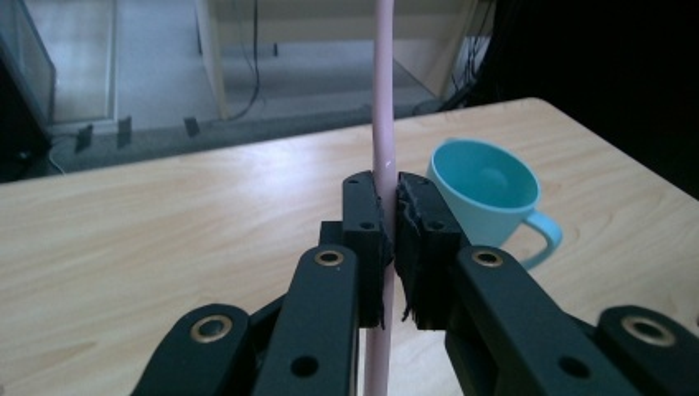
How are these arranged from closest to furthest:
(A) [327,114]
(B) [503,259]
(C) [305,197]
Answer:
(B) [503,259] < (C) [305,197] < (A) [327,114]

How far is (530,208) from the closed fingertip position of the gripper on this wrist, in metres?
0.191

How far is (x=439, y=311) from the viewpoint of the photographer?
0.277ft

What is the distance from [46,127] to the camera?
1371mm

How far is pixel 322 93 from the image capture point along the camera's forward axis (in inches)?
73.07

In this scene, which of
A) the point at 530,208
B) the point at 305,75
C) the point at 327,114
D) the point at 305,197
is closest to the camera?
the point at 530,208

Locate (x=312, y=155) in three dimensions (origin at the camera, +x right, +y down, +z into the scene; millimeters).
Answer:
(-45, -51, 432)

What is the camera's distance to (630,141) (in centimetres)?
115.8

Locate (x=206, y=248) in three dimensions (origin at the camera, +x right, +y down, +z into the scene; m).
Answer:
(-0.127, 0.045, 0.318)

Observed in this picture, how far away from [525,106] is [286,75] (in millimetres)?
1575

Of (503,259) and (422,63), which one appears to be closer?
(503,259)

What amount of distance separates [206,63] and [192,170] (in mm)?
1564

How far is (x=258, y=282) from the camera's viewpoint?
299 mm

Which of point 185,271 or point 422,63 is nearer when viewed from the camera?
point 185,271

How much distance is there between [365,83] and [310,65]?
34.7cm

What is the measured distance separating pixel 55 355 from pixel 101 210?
13.7cm

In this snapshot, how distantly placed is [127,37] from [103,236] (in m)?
2.262

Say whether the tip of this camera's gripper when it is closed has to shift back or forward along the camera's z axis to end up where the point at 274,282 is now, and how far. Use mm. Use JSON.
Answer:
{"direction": "forward", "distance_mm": 188}

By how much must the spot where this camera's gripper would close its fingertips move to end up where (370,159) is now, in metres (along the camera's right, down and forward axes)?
(0.016, -0.057, 0.343)

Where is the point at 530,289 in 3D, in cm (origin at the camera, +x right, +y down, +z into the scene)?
(3.2, 1.6, 6.4)

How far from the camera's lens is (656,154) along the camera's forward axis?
110.1 cm

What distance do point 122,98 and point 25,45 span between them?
36.2 cm

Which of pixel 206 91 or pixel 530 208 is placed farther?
pixel 206 91

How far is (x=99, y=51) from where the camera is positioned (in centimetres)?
188.9

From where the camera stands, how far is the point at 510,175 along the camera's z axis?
31.1cm

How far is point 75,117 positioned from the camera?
1.462 meters

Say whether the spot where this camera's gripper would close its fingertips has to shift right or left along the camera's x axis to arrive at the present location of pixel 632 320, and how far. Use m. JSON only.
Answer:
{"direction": "right", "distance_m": 0.037}
